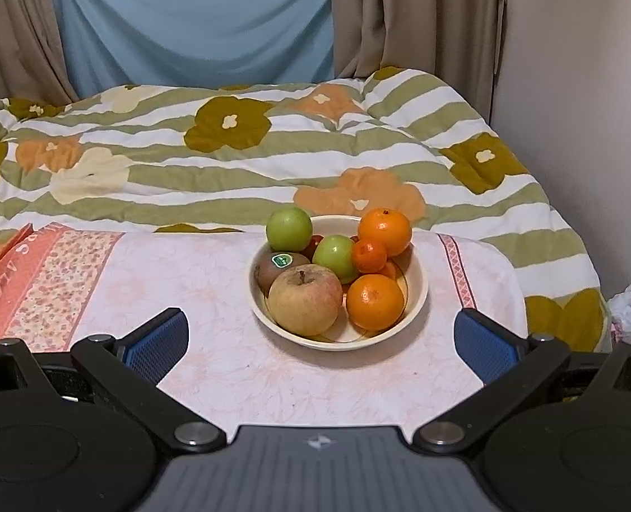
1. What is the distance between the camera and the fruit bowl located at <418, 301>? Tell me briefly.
It's about 42.2 centimetres away.
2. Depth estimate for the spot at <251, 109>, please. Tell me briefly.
I'd say 110.9 centimetres.
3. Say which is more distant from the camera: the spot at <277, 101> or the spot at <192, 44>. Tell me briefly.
Probably the spot at <192, 44>.
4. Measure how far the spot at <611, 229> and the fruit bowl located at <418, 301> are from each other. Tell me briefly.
Best guess: 80.4 centimetres.
